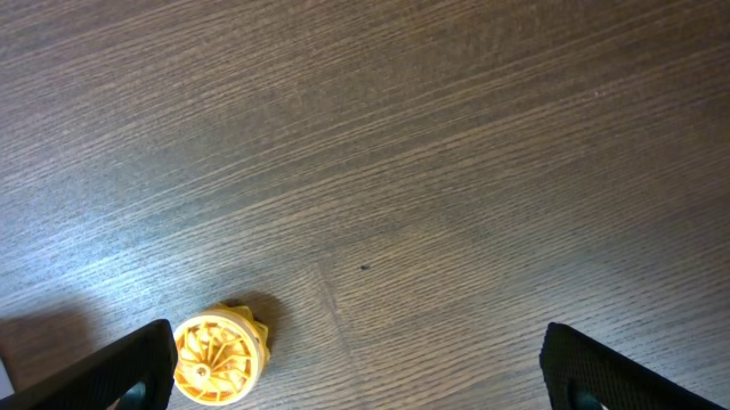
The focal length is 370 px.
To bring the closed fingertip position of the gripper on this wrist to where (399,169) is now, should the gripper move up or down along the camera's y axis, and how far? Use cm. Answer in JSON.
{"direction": "up", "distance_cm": 5.5}

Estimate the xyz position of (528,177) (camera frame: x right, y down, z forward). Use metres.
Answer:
(0.096, -0.015, 0.212)

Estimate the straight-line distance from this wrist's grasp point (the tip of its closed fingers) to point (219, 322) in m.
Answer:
0.129

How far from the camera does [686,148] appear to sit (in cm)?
20.8

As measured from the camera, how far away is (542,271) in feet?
0.698

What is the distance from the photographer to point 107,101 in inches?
8.64

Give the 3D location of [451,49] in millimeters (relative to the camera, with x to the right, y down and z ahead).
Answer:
(51, -88, 211)

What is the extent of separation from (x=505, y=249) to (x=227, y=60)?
19.6 centimetres

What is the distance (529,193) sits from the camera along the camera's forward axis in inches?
8.34

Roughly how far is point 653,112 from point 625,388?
8.01 inches

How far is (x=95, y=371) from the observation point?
67 mm

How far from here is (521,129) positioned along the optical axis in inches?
8.31

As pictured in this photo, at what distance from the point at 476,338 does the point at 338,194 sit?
11.7 centimetres

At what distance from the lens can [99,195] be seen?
221mm

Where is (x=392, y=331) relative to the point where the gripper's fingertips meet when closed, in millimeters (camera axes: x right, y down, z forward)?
(19, 41, 122)

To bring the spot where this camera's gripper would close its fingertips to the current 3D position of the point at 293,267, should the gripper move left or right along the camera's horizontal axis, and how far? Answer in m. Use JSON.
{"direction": "left", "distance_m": 0.040}

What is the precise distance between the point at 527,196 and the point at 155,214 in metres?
0.219

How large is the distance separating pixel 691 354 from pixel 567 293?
0.079 meters

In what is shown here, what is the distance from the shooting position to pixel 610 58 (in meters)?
0.208

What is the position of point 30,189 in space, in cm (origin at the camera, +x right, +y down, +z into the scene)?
(-20.2, -0.9, 22.3)

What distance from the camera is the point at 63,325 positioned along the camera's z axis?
224 mm
